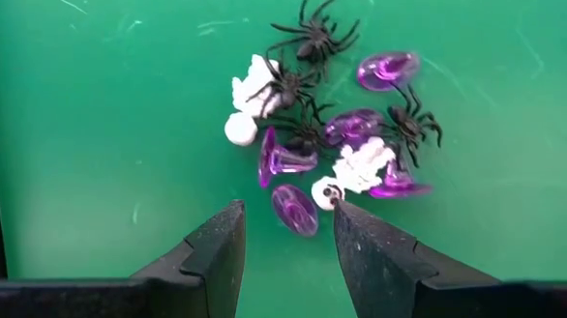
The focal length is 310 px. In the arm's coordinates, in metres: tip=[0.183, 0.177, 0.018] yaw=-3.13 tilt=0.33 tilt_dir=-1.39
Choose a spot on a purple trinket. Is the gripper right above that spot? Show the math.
Purple trinket: at (292, 204)
Where the gripper would land: (289, 205)
Error right in the image ~ 0.001 m
Error up in the image ~ 0.000 m
Image right, in the arm's axes = (cos(yaw), sin(yaw)) = (cos(-3.13), sin(-3.13)) = (-1.000, -0.012)
Image up, in the arm's axes = (-sin(yaw), cos(yaw)) = (0.012, -1.000)
Move = error right * image right + error up * image up = 0.001 * (-1.000, -0.012) + 0.000 * (0.012, -1.000) = (-0.001, 0.000) m
Target = tip + move = (0.183, 0.177) + (-0.001, 0.000) = (0.182, 0.177) m
Distance to move = sqrt((-0.001)**2 + 0.000**2) = 0.001 m
Lined up (within 0.02 m)? 0.001 < 0.02, so yes
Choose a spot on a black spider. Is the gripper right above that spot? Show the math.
Black spider: at (320, 46)
Where the gripper would land: (289, 205)
Error right in the image ~ 0.013 m
Error up in the image ~ 0.064 m
Image right, in the arm's axes = (cos(yaw), sin(yaw)) = (cos(-3.13), sin(-3.13)) = (-1.000, -0.012)
Image up, in the arm's axes = (-sin(yaw), cos(yaw)) = (0.012, -1.000)
Move = error right * image right + error up * image up = 0.013 * (-1.000, -0.012) + 0.064 * (0.012, -1.000) = (-0.012, -0.064) m
Target = tip + move = (0.183, 0.177) + (-0.012, -0.064) = (0.171, 0.113) m
Distance to move = sqrt((-0.012)**2 + (-0.064)**2) = 0.065 m
Lined up (within 0.02 m)? 0.065 >= 0.02, so no
